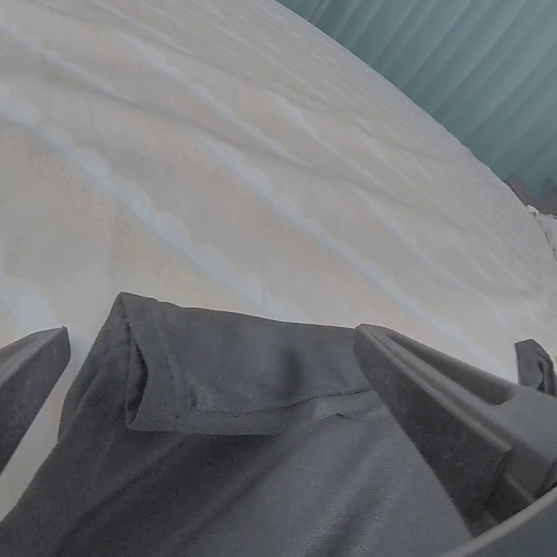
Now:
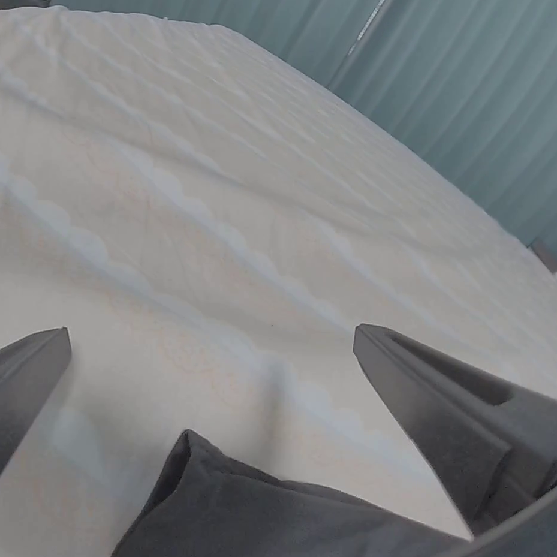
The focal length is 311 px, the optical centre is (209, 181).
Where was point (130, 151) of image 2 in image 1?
[126, 38]
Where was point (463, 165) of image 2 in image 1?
[441, 99]
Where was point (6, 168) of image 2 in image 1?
[40, 43]
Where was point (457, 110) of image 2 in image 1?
[436, 45]
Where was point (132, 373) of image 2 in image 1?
[131, 144]
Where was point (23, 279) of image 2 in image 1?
[60, 94]
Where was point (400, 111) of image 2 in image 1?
[380, 44]
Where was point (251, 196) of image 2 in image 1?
[219, 73]
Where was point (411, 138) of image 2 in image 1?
[390, 71]
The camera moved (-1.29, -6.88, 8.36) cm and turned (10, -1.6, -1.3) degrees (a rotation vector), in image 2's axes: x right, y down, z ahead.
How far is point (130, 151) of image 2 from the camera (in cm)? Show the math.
Same point in image 1: (126, 38)
Lens distortion: too large to triangulate
Depth by eye ≈ 22.6 cm
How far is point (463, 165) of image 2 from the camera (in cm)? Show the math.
Same point in image 1: (441, 99)
Lens distortion: too large to triangulate
Depth by eye ≈ 111.3 cm
